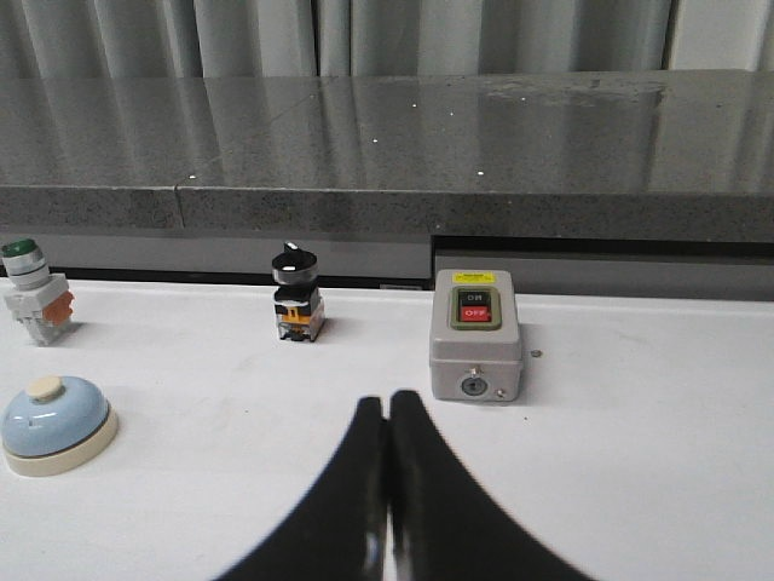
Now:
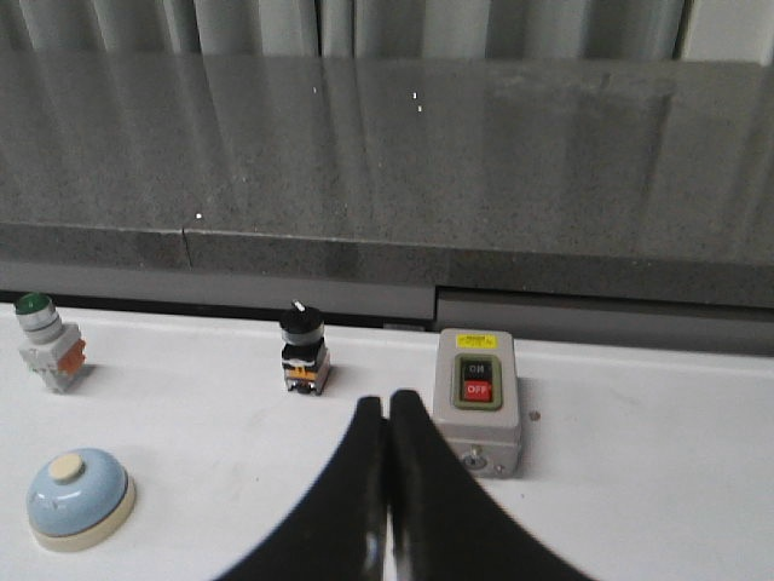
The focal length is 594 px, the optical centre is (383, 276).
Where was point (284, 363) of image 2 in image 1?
[277, 305]
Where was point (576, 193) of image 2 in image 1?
[570, 154]
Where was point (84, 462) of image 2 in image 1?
[63, 385]
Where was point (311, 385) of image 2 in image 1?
[304, 331]
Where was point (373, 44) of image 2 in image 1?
[368, 64]
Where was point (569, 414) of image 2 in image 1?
[573, 352]
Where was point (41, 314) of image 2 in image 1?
[27, 257]
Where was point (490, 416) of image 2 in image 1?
[489, 334]
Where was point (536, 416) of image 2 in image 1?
[538, 354]
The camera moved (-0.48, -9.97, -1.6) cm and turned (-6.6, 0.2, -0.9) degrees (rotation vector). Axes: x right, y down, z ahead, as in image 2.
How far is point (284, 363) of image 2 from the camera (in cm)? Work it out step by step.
Match in image 1: (277, 305)
Lens distortion: small
Corrected for the turn = (277, 305) rotated by (6.6, -0.2, 0.9) degrees = (275, 235)
Parallax in y = 235 - 363 = -128 px
Pixels from centre = 235 - 276 = -41 px
Depth = (focal length × move down - pixels from centre × move ahead) / parallax = (594 × (-9.97) - (-41) × (-1.6)) / (-128) = (-5922.18 - 65.6) / (-128) = -5987.78 / (-128) = 46.8 cm
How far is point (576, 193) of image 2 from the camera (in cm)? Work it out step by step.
Match in image 1: (570, 154)
Lens distortion: small
Corrected for the turn = (570, 154) rotated by (6.6, -0.2, 0.9) degrees = (576, 84)
Parallax in y = 84 - 193 = -109 px
Pixels from centre = 84 - 276 = -192 px
Depth = (focal length × move down - pixels from centre × move ahead) / parallax = (594 × (-9.97) - (-192) × (-1.6)) / (-109) = (-5922.18 - 307.2) / (-109) = -6229.38 / (-109) = 57.2 cm
